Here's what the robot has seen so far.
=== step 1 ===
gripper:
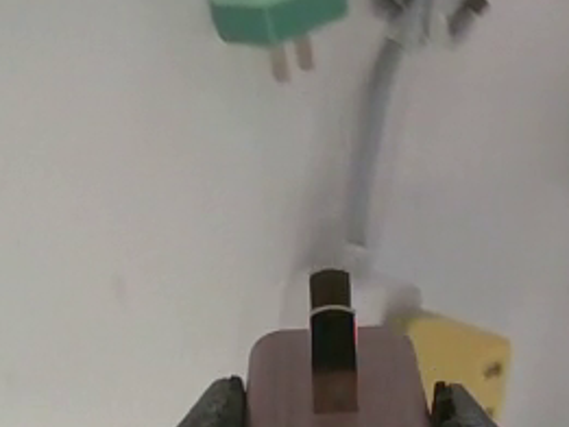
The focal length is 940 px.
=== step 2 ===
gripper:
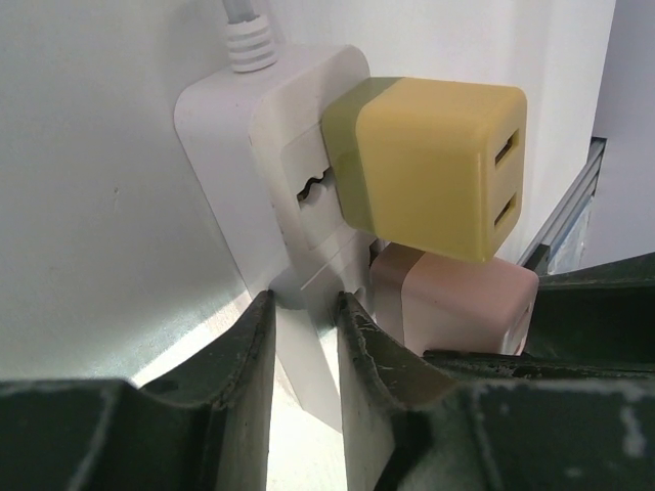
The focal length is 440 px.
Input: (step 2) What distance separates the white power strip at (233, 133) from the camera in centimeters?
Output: 10.3 cm
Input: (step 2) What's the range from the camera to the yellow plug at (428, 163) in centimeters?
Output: 10.2 cm
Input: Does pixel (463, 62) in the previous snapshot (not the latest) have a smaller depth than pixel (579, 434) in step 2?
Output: no
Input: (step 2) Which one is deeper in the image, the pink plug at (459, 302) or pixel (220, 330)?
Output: pixel (220, 330)
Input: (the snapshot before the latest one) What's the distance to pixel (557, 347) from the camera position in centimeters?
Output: 55.3 cm
